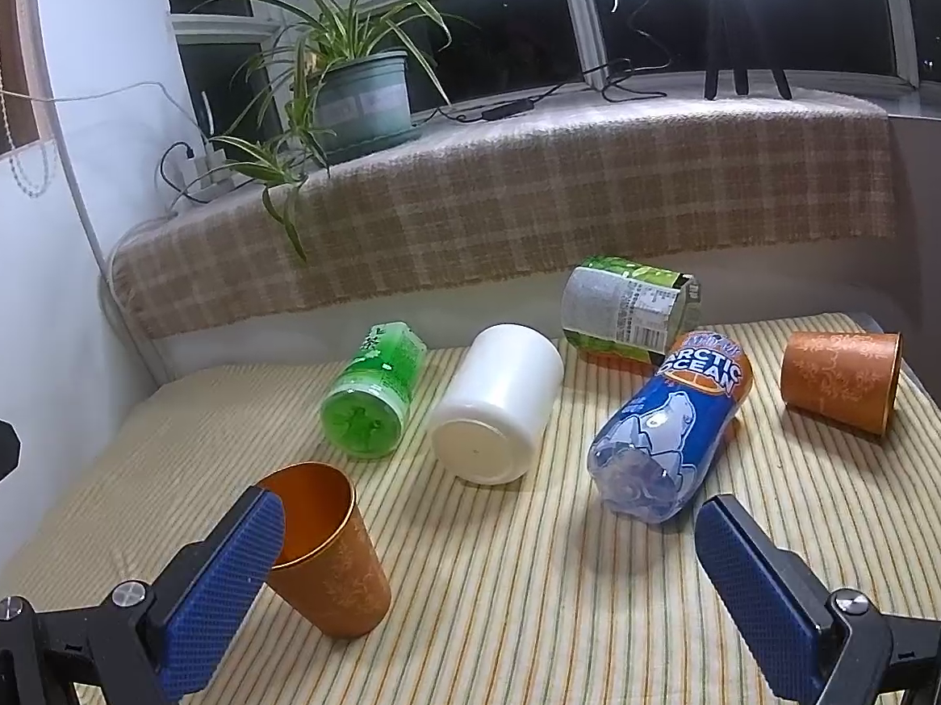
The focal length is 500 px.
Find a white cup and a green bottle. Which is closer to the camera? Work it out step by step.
White cup: at (499, 402), depth: about 30.4 cm
Green bottle: at (368, 387), depth: about 35.5 cm
Compare the depths: 30.4 < 35.5
Closer to the camera: white cup
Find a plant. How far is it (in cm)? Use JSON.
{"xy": [353, 83], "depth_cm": 51.8}
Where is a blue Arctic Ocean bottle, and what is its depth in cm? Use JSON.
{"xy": [671, 431], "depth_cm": 25.1}
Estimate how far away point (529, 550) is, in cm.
27.7
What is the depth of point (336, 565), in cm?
21.0
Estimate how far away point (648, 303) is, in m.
0.364
